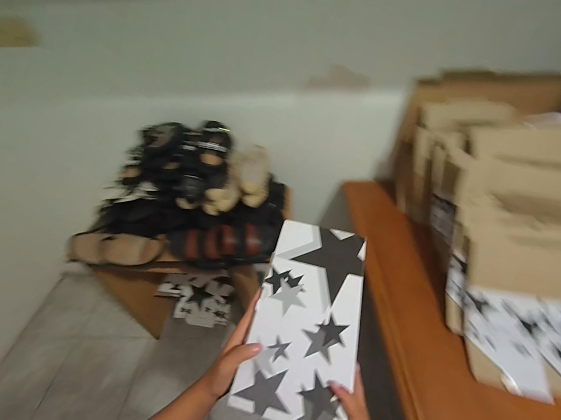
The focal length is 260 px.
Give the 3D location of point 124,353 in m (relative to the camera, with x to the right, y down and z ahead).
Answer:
(-0.769, 0.707, 1.263)

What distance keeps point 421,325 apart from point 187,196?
0.77m

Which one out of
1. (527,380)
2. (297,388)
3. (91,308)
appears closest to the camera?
(297,388)

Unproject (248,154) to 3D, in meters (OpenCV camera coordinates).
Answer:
(-0.112, -0.197, 0.913)

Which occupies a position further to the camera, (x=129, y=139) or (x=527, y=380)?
(x=129, y=139)

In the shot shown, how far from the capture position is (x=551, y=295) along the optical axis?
0.57 meters

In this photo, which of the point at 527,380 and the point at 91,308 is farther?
the point at 91,308

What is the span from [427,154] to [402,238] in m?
0.28

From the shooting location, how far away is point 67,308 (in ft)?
4.86

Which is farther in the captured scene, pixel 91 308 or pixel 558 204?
pixel 91 308

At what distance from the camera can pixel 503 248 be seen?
60.8cm

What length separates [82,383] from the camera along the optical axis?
1180 mm

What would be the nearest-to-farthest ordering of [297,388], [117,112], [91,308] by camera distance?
1. [297,388]
2. [117,112]
3. [91,308]

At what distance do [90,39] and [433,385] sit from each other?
1.17 m

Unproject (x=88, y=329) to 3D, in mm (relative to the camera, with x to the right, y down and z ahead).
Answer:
(-1055, 657, 1413)

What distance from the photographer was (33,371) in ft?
4.14

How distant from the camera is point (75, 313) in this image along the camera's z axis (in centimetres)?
146.5

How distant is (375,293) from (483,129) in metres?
0.56

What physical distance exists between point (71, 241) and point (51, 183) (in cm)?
21.1

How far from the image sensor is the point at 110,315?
1.44 meters

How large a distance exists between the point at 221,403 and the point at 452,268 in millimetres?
1074

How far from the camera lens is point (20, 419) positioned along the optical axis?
1.09 meters

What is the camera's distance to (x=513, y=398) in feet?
1.74
